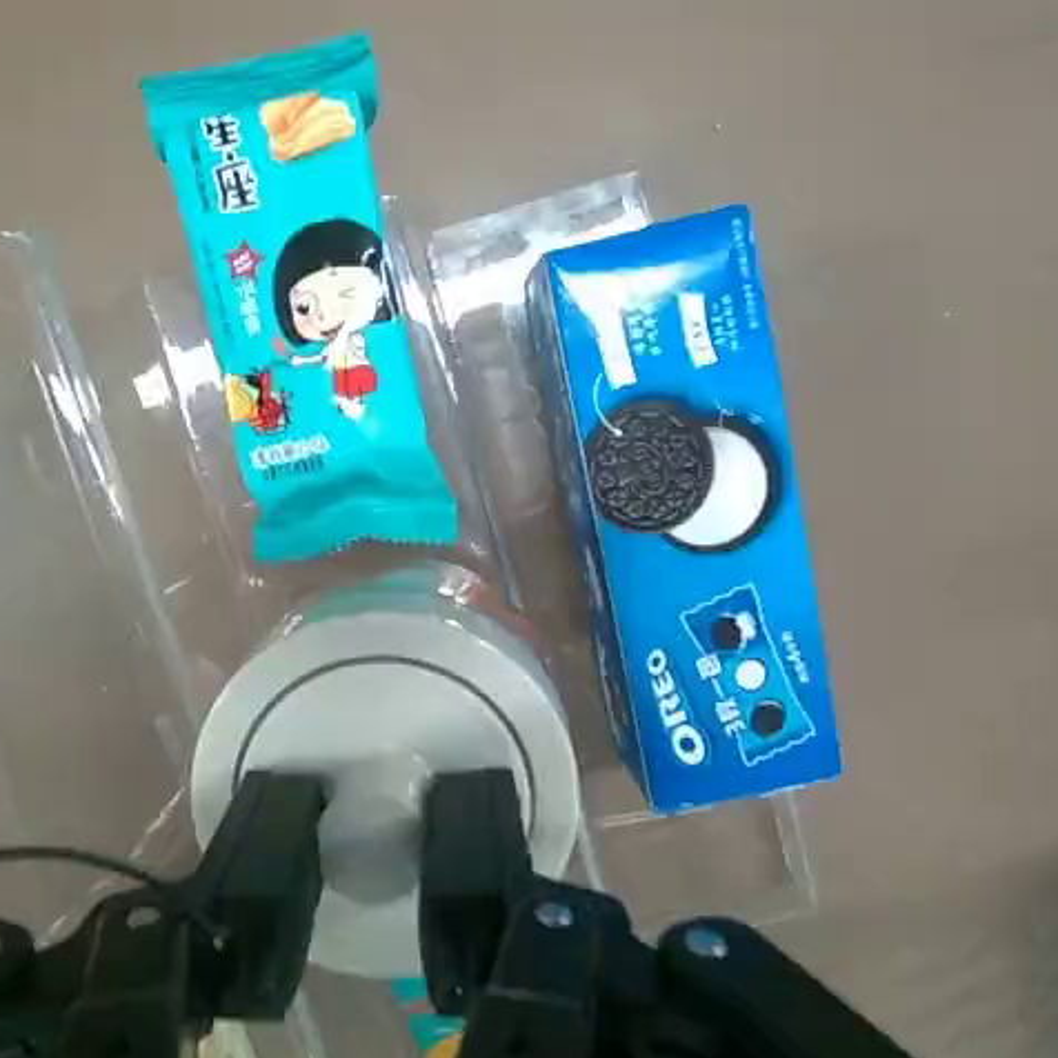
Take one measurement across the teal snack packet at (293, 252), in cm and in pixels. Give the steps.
Physical size ≈ 11.9 cm
Edges: (254, 60), (354, 541)
Size in the image = √((354 − 254)² + (541 − 60)²) = 491 px
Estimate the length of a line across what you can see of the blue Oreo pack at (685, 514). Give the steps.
Physical size ≈ 17.2 cm
Edges: (633, 234), (739, 796)
Size in the image = √((739 − 633)² + (796 − 234)²) = 572 px
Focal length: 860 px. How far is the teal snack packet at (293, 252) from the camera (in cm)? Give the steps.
Depth = focal length × physical size ÷ size in the image = 860 × 11.9 ÷ 491 = 20.8 cm
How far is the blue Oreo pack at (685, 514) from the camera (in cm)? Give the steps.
Depth = focal length × physical size ÷ size in the image = 860 × 17.2 ÷ 572 = 25.9 cm
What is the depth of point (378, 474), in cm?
21.5
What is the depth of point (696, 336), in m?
0.25
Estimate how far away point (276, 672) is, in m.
0.17
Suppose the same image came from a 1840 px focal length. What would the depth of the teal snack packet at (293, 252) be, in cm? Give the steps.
Depth = focal length × physical size ÷ size in the image = 1840 × 11.9 ÷ 491 = 44.6 cm
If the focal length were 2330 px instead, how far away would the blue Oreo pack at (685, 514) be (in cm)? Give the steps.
Depth = focal length × physical size ÷ size in the image = 2330 × 17.2 ÷ 572 = 70.1 cm
